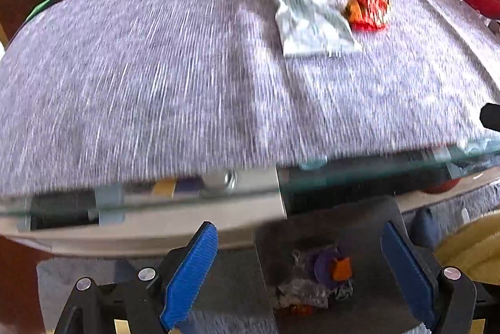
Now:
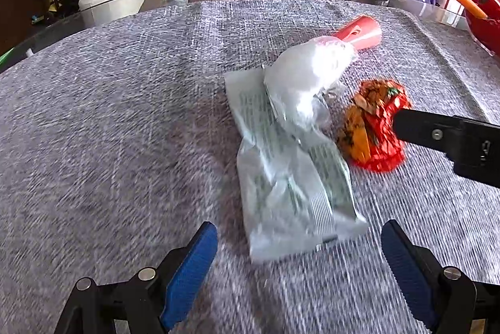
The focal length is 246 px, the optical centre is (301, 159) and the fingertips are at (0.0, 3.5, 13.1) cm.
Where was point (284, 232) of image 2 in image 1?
[307, 43]
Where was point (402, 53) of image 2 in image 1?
out of view
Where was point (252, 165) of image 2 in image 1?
[285, 15]
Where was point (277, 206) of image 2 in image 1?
[302, 30]
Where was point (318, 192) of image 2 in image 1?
[329, 29]
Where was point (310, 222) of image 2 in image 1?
[324, 40]
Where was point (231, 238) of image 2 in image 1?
[271, 47]
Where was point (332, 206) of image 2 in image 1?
[338, 36]
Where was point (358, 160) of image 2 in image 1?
[354, 21]
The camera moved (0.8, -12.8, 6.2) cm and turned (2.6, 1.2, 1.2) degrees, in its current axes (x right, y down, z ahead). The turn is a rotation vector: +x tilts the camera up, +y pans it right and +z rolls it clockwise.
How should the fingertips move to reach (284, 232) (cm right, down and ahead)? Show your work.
In image 1: (307, 43)
Lens distortion: too large to triangulate
Estimated depth ≈ 13.4 cm
Right of the camera = (x - centre x) × depth / focal length = (284 - 301) × 13.4 / 246 = -0.9 cm
Down from the camera = (y - centre y) × depth / focal length = (232 - 159) × 13.4 / 246 = 4.0 cm
From the fingertips = (right, down, depth) - fingertips = (-0.9, 4.0, 13.4) - (0.0, 3.5, 13.1) = (-0.9, 0.5, 0.3) cm
Between the fingers? yes
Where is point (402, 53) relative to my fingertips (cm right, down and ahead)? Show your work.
In image 1: out of view, so can't triangulate
Estimated depth ≈ 26.4 cm
Right of the camera ≈ 12.4 cm
Down from the camera ≈ -12.9 cm
From the fingertips = (right, down, depth) - fingertips = (12.4, -12.9, 26.4) - (0.0, 3.5, 13.1) = (12.4, -16.4, 13.3) cm
Between the fingers? no
